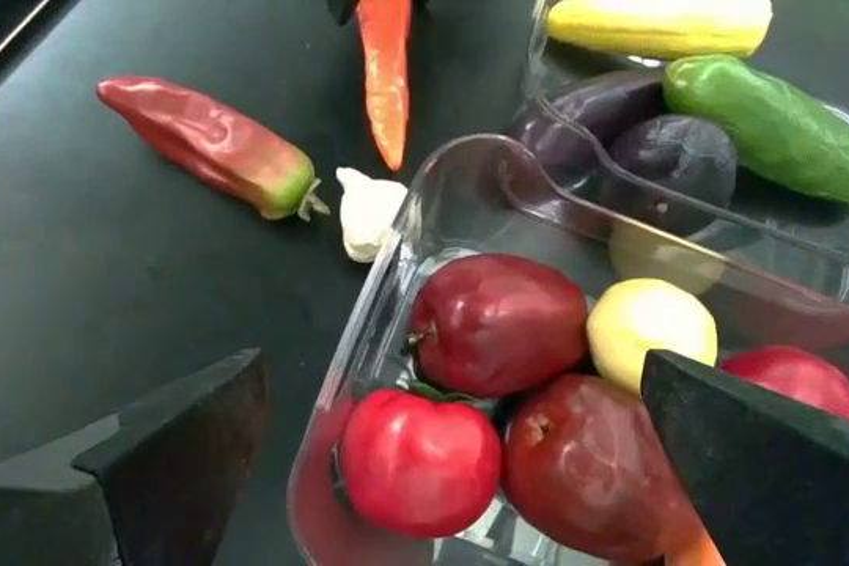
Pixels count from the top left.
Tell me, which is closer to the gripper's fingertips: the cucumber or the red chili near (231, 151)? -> The red chili
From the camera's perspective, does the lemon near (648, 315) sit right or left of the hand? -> Right
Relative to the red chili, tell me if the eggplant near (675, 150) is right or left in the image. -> Right
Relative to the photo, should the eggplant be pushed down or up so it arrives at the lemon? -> Down
